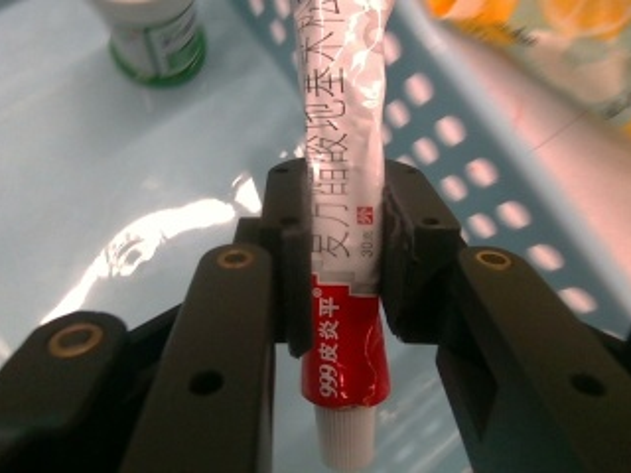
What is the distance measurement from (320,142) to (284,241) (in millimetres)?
22

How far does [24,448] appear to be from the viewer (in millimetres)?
44

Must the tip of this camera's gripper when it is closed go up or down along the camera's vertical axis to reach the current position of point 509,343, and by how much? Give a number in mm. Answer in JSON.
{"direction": "down", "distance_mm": 20}

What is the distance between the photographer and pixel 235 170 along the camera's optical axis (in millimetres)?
180

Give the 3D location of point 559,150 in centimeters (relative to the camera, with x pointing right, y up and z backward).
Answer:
(11.8, 4.2, -20.7)

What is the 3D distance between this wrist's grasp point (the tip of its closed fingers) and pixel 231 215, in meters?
0.079

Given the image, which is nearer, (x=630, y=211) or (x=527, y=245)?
(x=527, y=245)

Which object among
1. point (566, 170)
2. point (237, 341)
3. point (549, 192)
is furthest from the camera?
point (566, 170)

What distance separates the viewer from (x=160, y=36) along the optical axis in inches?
5.84

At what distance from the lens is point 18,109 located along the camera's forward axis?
171 mm

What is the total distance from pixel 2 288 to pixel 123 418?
0.134 meters

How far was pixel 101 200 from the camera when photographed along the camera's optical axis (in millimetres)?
170

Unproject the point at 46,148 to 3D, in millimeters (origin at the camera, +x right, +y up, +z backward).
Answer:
(-108, 35, -170)

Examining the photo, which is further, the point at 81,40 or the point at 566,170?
the point at 566,170

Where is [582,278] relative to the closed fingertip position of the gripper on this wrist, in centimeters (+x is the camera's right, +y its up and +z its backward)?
(6.8, -1.6, -0.7)

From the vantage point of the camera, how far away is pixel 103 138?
0.570 feet

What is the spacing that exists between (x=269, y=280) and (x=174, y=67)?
134mm

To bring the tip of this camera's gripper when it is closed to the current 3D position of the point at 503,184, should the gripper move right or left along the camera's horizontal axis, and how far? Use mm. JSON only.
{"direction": "right", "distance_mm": 48}

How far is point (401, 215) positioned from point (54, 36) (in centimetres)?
17.5

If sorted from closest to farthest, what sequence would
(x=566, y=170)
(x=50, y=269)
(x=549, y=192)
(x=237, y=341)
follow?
(x=237, y=341), (x=549, y=192), (x=50, y=269), (x=566, y=170)

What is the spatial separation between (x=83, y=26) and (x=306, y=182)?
15.0cm

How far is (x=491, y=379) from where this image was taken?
0.074 metres

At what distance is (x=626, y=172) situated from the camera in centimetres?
21.1

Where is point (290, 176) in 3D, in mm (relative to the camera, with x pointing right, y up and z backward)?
(-6, 14, -99)

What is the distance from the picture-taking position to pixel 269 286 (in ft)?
0.235

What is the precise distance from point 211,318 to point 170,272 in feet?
0.374

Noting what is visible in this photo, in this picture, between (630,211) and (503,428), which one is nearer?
(503,428)
